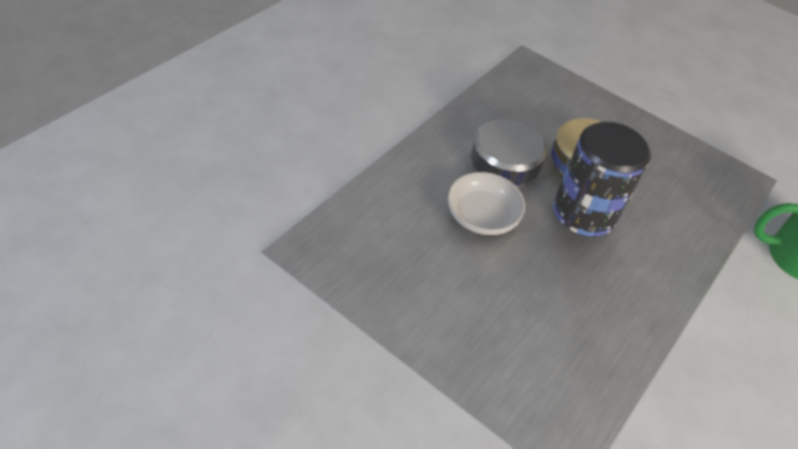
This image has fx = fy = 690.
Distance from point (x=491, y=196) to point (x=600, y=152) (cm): 13.8
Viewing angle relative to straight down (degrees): 40
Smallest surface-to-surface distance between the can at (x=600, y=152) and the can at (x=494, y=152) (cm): 3.2
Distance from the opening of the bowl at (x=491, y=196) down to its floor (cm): 1.7
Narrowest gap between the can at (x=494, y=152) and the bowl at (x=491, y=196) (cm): 0.5
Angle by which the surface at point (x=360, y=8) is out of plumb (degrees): 90
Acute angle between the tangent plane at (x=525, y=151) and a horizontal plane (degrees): 0
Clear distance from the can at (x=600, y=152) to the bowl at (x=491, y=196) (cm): 4.0
